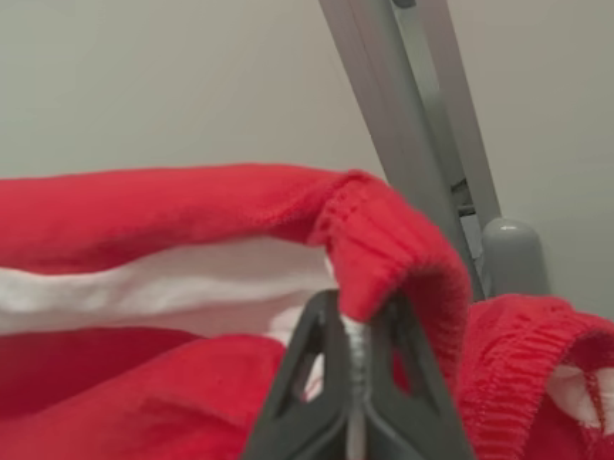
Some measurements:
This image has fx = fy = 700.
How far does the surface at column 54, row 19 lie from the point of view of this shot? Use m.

0.536 m

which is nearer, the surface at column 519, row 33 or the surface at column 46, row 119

the surface at column 519, row 33

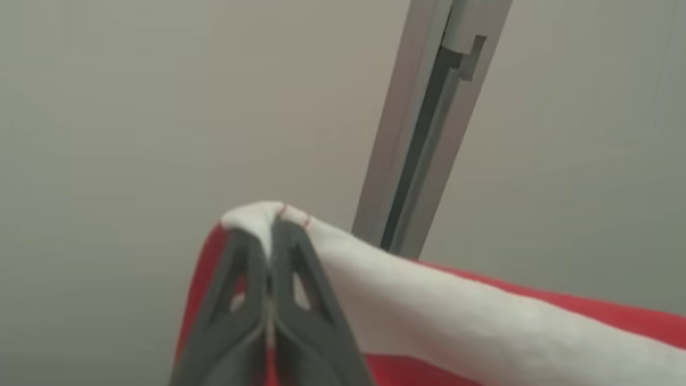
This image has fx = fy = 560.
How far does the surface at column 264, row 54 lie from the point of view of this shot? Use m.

0.397 m

